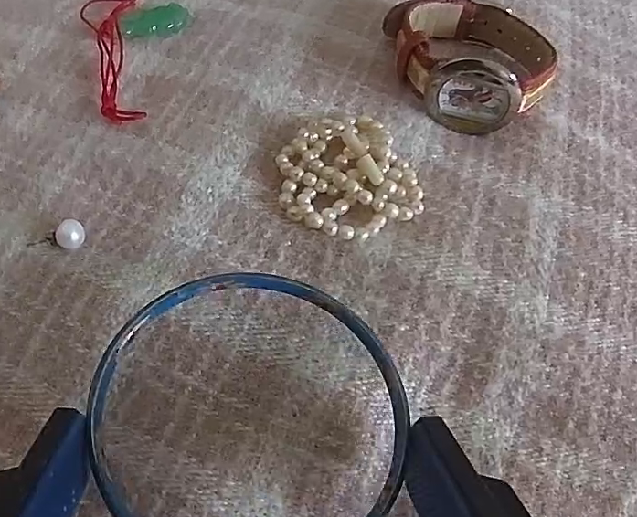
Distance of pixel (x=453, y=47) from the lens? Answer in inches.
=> 7.0 in
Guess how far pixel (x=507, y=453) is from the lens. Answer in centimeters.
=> 13.1 cm
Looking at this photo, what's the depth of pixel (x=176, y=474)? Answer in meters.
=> 0.121 m
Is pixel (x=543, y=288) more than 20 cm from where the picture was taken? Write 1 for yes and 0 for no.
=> 0
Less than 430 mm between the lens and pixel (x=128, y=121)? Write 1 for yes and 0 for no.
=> 1
